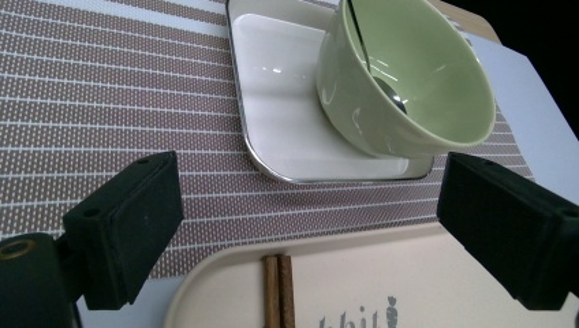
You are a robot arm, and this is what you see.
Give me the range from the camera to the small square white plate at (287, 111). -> 199 millimetres
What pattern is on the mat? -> The mat has a woven texture with thin white stripes.
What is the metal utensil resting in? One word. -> Bowl
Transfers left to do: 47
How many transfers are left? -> 47 transfers
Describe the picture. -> Between two black gripper fingers, a tilted pale green bowl holding a metal utensil sits on a silver-rimmed white dish on a striped mat, with two brown sticks on a cream tray in front.
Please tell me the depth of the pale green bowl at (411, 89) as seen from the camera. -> 236 millimetres
